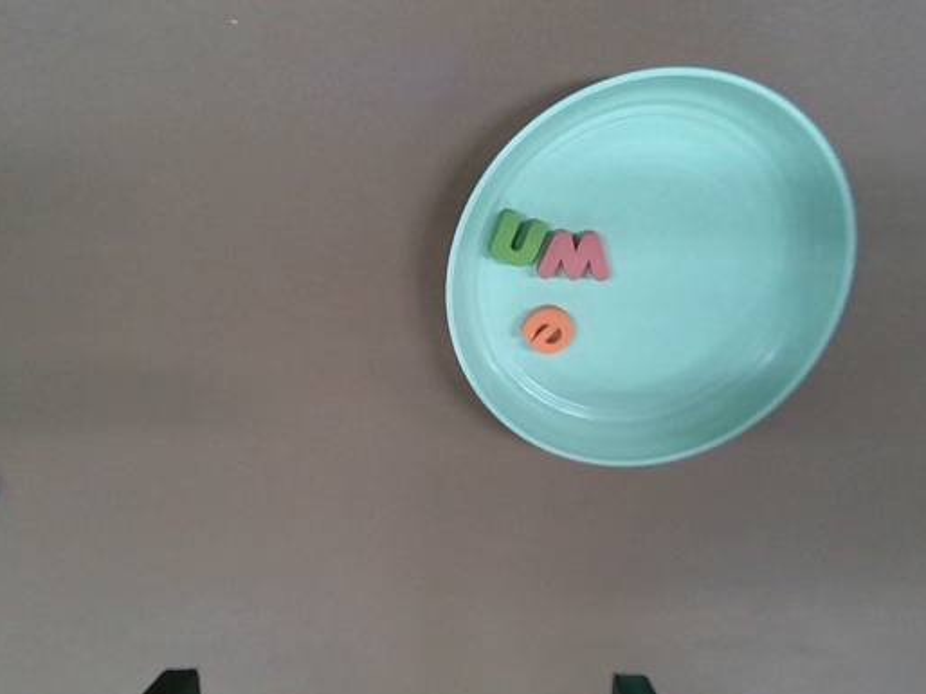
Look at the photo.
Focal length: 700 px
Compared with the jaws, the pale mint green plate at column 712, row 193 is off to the right.
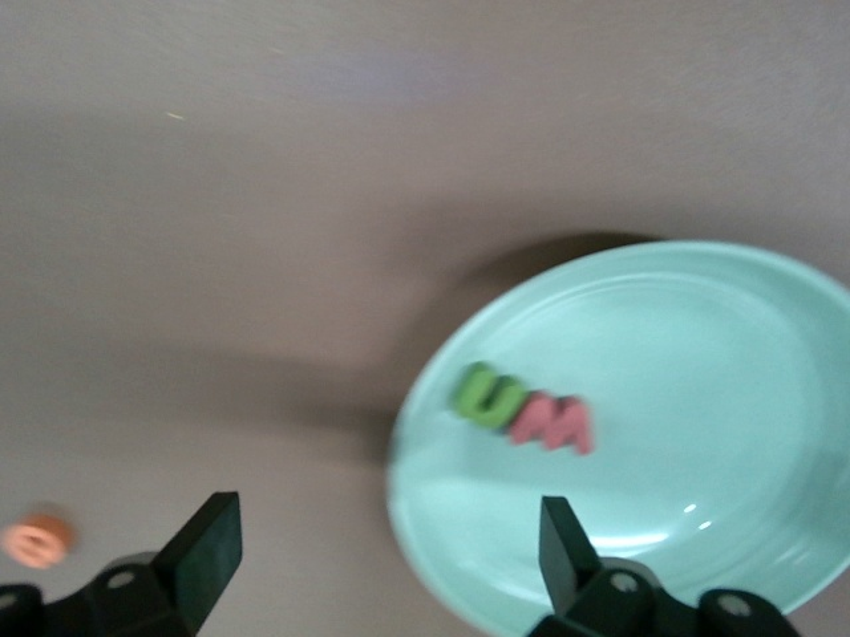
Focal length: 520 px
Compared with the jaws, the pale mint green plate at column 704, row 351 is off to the right.
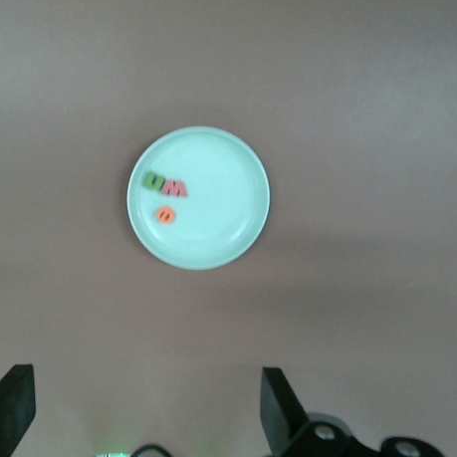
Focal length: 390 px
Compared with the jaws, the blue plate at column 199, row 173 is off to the right.
